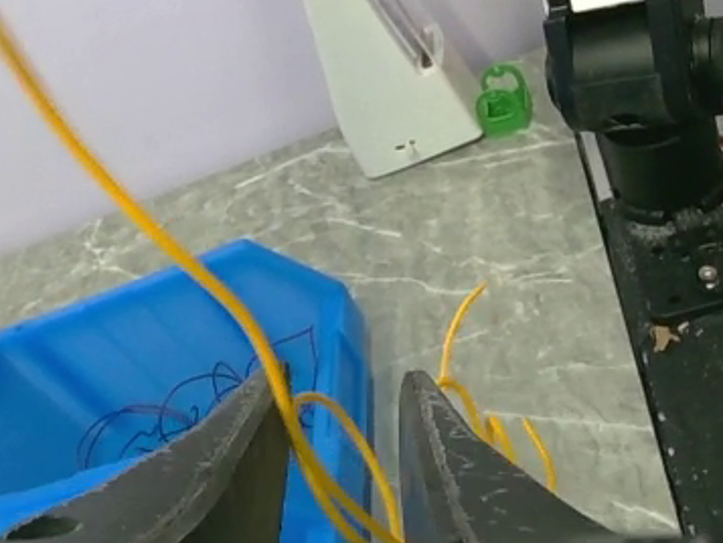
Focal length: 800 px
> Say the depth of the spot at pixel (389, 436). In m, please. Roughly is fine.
0.46
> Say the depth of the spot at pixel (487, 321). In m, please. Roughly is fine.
0.49
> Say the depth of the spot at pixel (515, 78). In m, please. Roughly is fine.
0.63
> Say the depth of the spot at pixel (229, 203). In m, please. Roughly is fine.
0.74
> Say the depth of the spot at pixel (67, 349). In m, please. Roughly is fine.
0.51
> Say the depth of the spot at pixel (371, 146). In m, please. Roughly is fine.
0.64
